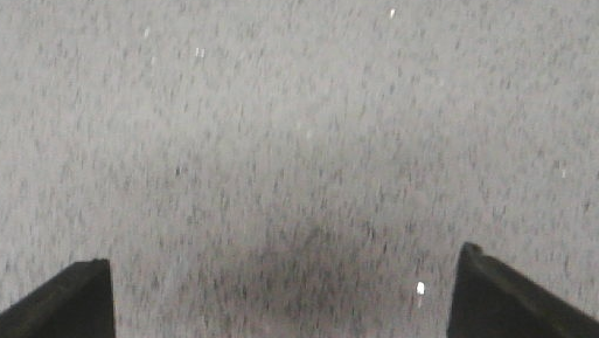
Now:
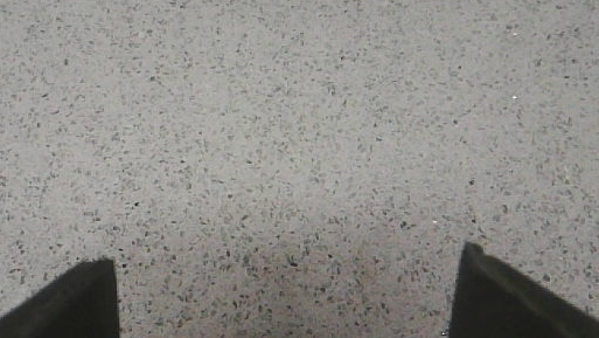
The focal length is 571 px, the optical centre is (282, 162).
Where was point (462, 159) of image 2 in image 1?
hidden
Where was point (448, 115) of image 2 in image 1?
hidden
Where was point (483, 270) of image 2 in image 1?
on the gripper
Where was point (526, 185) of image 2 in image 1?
out of view
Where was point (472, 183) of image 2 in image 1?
out of view
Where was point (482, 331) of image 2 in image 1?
on the gripper
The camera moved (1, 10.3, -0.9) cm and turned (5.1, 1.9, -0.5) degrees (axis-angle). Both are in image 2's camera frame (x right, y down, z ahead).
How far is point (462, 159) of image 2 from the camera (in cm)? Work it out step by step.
Match in image 1: hidden, so can't triangulate
Estimated depth ≈ 28.8 cm
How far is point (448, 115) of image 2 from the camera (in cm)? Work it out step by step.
Match in image 1: hidden, so can't triangulate
Estimated depth ≈ 29.7 cm
